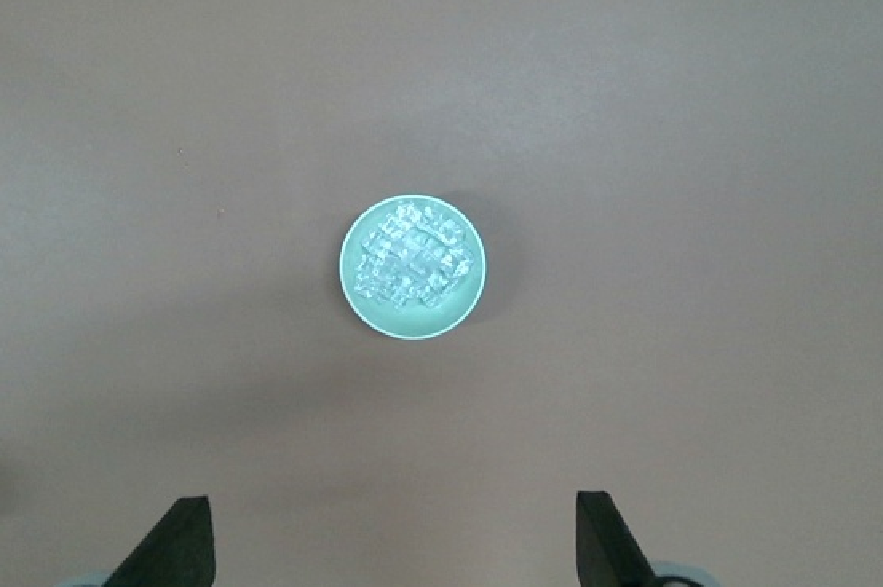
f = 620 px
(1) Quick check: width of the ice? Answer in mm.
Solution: 104mm
